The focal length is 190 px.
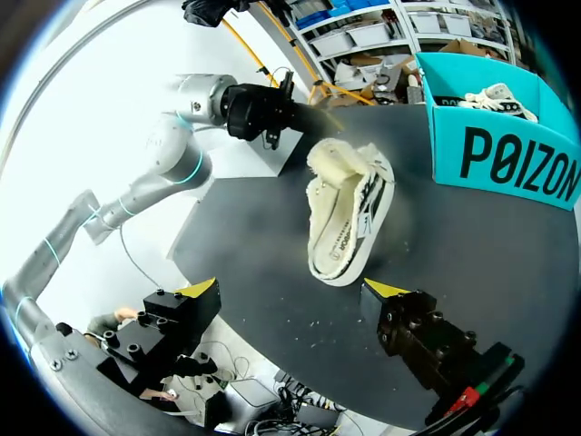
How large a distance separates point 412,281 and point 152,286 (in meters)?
1.856

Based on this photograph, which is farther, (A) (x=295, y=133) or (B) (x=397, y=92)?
(B) (x=397, y=92)

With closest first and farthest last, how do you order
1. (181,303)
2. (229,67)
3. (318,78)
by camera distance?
(181,303) < (229,67) < (318,78)

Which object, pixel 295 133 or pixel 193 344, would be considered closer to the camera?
pixel 193 344

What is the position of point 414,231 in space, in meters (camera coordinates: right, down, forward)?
(0.193, 0.024, 0.257)

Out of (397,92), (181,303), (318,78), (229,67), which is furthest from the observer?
(318,78)

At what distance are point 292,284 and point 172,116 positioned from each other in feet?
1.214

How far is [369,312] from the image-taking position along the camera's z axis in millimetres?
88

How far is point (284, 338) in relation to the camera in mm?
276

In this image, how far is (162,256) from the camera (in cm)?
136.2

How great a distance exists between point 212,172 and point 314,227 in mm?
584

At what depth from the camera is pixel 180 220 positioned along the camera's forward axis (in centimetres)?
116.4

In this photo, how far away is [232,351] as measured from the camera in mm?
1068

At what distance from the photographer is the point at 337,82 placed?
2.023 m

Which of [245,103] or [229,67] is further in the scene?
[229,67]

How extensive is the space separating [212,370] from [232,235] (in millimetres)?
1283

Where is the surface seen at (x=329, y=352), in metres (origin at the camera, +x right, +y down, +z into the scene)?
(0.057, 0.202, 0.228)

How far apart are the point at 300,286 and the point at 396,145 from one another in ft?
1.160

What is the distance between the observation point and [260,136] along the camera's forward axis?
0.455 m

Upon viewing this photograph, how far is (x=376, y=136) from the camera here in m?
0.404

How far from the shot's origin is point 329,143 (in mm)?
249

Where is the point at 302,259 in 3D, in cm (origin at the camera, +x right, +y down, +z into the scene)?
(2.1, 7.9, 34.4)

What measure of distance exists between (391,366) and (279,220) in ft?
1.181
